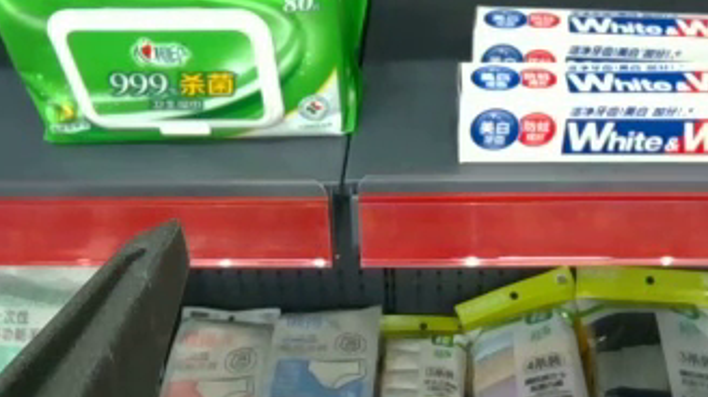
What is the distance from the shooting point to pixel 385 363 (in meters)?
0.773

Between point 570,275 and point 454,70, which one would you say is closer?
point 454,70

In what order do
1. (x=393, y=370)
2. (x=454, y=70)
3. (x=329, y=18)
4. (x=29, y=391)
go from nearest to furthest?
(x=29, y=391) < (x=329, y=18) < (x=454, y=70) < (x=393, y=370)

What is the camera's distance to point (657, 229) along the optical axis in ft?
1.207

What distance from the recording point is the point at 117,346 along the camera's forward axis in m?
0.100

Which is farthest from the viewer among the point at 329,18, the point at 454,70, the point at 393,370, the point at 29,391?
the point at 393,370

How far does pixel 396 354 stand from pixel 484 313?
11.2 cm

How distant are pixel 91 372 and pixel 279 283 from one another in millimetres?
745

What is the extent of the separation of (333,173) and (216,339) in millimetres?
464

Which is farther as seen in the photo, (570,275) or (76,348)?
(570,275)

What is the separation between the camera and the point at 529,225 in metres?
0.370

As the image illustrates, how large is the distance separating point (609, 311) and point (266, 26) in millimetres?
526

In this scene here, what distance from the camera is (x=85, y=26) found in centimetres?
37.5

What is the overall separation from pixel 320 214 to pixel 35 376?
0.291 m

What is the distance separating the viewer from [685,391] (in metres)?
0.637

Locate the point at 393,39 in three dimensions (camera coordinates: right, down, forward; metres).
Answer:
(0.028, -0.112, 0.521)

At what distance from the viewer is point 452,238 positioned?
374mm

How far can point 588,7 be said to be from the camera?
1.808 ft

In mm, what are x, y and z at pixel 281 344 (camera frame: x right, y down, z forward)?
(-81, 162, 784)

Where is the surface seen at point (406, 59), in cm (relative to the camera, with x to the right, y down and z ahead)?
(3.6, -9.4, 49.8)

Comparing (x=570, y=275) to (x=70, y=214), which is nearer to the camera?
(x=70, y=214)

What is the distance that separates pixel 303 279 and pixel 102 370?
2.414 ft

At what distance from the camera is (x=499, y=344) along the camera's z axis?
0.763 meters
